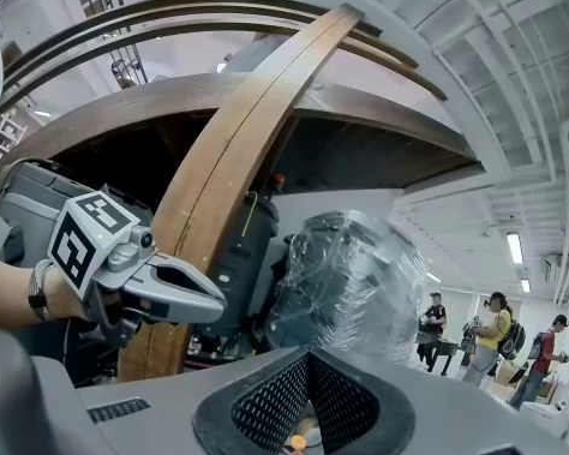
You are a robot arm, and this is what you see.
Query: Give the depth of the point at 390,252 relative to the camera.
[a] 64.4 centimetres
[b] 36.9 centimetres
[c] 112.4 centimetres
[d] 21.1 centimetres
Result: a
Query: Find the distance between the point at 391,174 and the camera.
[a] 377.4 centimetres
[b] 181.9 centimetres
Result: b
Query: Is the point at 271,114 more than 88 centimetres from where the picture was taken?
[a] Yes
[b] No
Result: b
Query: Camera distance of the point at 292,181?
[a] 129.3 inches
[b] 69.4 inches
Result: b
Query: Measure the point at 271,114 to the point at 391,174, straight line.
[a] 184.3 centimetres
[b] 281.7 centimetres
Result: a
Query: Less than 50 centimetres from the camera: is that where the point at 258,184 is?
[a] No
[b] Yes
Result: a
